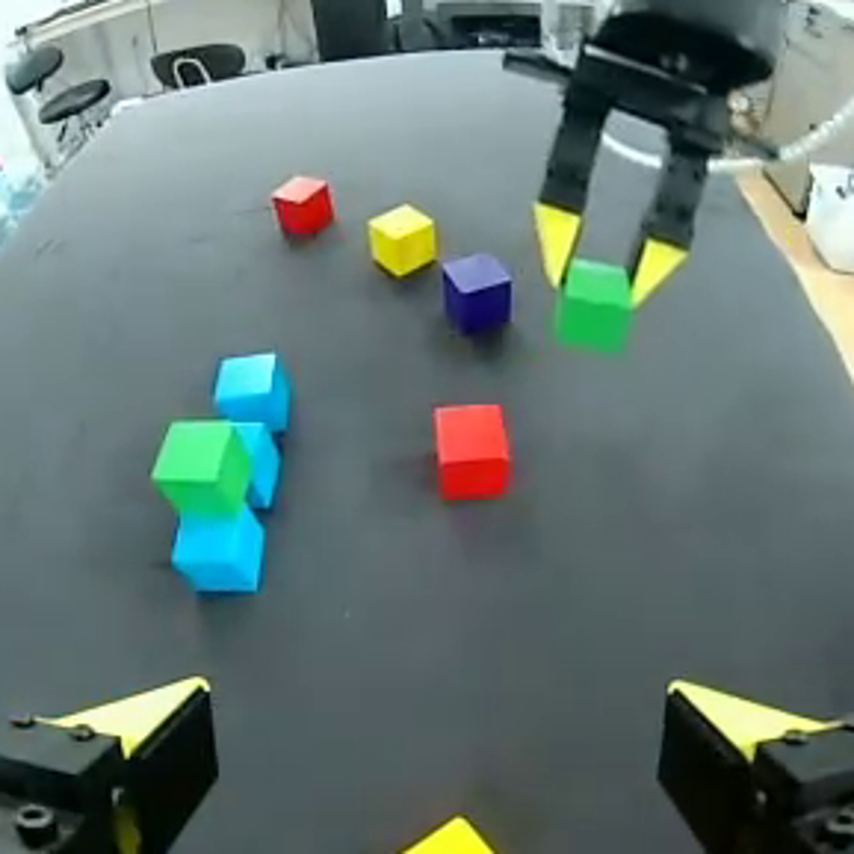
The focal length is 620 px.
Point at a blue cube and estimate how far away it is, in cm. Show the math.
Position in the image: (252, 385)
Endpoints: (214, 393), (288, 393)
Apparent span = 288 − 214 = 74 px
Actual span ≈ 3.8 cm
Depth = focal length × actual span ÷ apparent span = 620 × 3.8 ÷ 74 = 31.8 cm
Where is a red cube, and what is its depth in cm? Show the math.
Position in the image: (471, 435)
Endpoints: (472, 406), (472, 497)
Apparent span = 497 − 406 = 91 px
Actual span ≈ 4.1 cm
Depth = focal length × actual span ÷ apparent span = 620 × 4.1 ÷ 91 = 27.9 cm
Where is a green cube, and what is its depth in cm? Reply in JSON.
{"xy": [202, 468], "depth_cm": 23.6}
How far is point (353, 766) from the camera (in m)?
0.222
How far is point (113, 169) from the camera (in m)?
0.548
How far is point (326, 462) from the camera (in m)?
0.307
